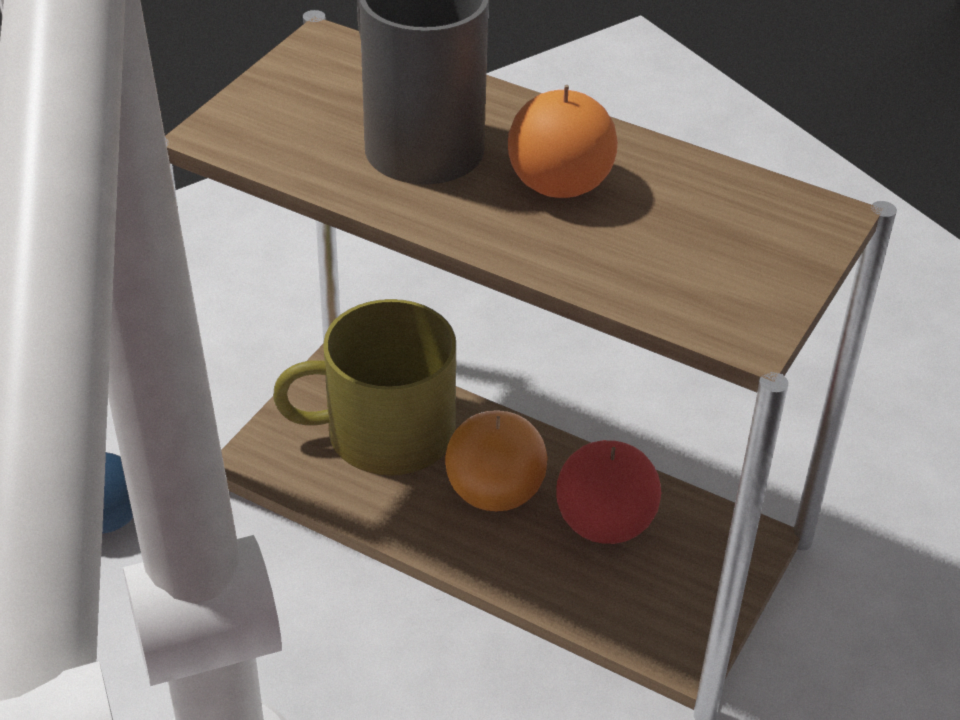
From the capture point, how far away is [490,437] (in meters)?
1.057

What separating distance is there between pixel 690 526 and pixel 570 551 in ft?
0.282

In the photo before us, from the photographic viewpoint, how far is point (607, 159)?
0.870 meters

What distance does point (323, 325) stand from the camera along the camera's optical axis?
3.961ft

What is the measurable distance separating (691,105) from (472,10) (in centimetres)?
62.0

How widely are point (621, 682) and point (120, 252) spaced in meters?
0.457

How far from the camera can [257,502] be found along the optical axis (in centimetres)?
110.6

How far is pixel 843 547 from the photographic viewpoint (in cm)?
109.1

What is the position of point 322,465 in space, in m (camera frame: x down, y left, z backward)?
(0.074, 0.110, -1.120)

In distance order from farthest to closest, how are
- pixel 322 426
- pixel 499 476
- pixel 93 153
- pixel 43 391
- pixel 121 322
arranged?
1. pixel 322 426
2. pixel 499 476
3. pixel 121 322
4. pixel 93 153
5. pixel 43 391

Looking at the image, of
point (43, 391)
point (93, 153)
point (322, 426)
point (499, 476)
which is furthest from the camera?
point (322, 426)

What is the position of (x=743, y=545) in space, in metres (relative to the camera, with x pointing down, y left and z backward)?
(0.101, -0.143, -0.867)

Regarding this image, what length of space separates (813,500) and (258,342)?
1.441ft

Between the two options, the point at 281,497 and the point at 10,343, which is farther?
the point at 281,497

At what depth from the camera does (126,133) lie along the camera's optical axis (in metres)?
0.698

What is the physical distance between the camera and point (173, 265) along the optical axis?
0.734 m

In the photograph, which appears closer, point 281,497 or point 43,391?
point 43,391

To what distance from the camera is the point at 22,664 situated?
49.5cm

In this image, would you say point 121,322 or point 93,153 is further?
point 121,322

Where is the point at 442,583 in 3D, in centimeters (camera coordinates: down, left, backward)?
(14.7, 2.5, -105.0)

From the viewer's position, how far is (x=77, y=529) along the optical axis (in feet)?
1.734

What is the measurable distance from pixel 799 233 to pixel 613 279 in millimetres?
113

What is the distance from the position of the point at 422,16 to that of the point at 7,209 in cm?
37.6
